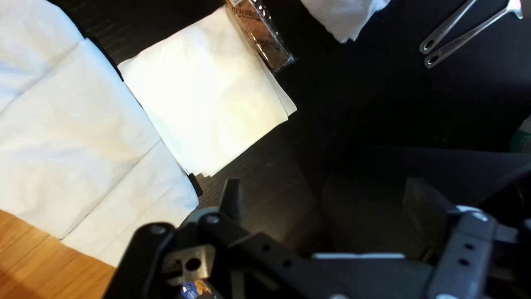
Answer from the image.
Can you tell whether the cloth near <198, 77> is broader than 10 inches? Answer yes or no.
no
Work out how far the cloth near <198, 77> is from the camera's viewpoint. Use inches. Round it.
about 16 inches
